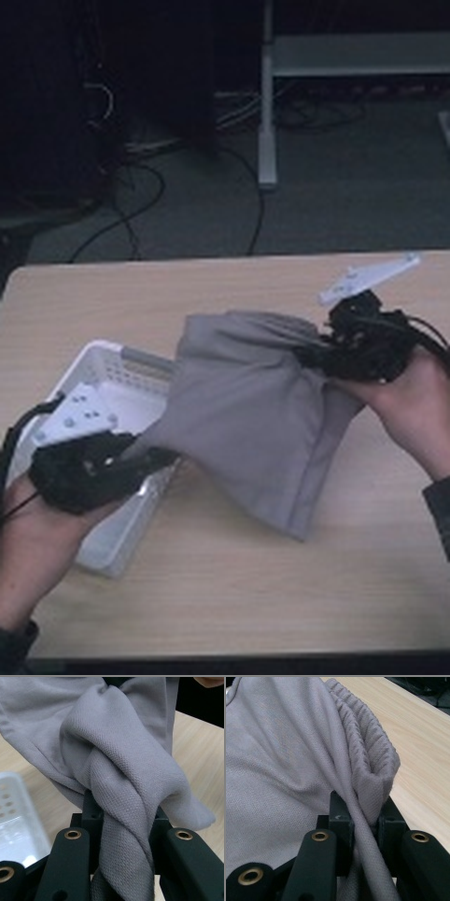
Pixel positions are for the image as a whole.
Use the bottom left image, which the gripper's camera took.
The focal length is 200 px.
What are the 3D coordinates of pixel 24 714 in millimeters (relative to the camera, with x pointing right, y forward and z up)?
(-64, 144, 55)

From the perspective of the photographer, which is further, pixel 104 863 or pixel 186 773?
pixel 186 773

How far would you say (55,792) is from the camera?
0.314 meters

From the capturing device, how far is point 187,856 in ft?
0.209

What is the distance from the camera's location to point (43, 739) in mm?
127

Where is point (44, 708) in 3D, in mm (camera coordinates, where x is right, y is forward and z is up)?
(-52, 151, 62)

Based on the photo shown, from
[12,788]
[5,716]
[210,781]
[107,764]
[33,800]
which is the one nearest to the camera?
[107,764]

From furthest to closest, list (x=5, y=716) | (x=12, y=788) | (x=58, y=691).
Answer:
1. (x=12, y=788)
2. (x=58, y=691)
3. (x=5, y=716)

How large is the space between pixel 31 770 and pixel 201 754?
13.43 inches

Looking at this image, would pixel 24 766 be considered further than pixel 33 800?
Yes

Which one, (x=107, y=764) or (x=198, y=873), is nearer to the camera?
(x=198, y=873)

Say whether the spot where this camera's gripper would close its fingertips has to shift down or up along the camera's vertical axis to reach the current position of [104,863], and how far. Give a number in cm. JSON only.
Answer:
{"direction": "down", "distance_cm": 2.0}

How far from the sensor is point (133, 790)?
2.99 inches

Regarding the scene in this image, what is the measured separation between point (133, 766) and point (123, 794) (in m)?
0.011

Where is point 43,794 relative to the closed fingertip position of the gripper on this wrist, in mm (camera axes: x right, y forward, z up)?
(-110, 196, -2)

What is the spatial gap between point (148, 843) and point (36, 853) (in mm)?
210

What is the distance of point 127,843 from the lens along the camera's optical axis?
7.1cm

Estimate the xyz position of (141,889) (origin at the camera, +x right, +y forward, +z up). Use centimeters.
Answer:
(1.0, 6.9, -3.4)

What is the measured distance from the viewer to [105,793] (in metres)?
0.076

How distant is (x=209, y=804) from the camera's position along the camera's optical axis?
341 millimetres

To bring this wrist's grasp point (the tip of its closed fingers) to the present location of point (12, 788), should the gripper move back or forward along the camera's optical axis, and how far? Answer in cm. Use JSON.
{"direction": "forward", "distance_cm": 12.3}

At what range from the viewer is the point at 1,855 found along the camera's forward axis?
0.776 ft

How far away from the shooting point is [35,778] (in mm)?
329

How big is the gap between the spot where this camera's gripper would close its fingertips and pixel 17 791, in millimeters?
173

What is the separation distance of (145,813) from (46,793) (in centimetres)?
26.2

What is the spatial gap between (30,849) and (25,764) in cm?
16.5

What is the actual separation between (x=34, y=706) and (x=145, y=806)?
0.410 feet
